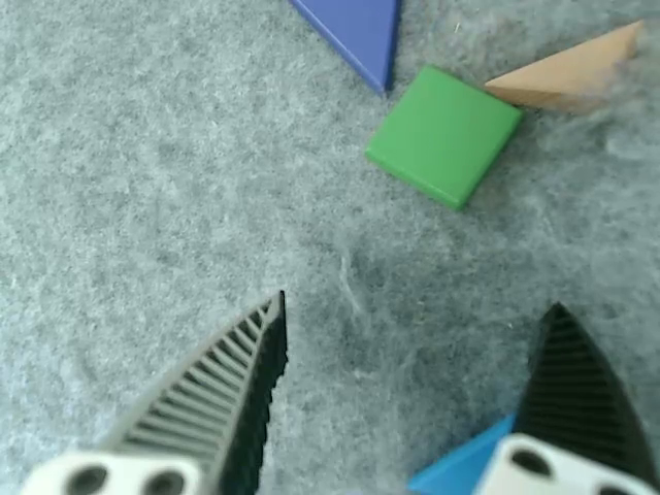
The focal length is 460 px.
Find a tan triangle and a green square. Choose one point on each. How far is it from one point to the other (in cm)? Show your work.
Tan triangle: at (572, 72), depth ~ 13.8 cm
Green square: at (443, 135), depth ~ 14.3 cm
Difference across the image ~ 4.1 cm
Depth difference = 14.3 - 13.8 = 0.5 cm
Straight-line distance = sqrt(difference across the image**2 + depth difference**2) = sqrt(4.1**2 + 0.5**2) = 4.1 cm
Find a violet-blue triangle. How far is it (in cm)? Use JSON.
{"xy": [356, 25], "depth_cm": 15.8}
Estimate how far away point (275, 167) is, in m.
0.166
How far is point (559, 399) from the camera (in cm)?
7.9
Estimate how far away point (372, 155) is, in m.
0.148
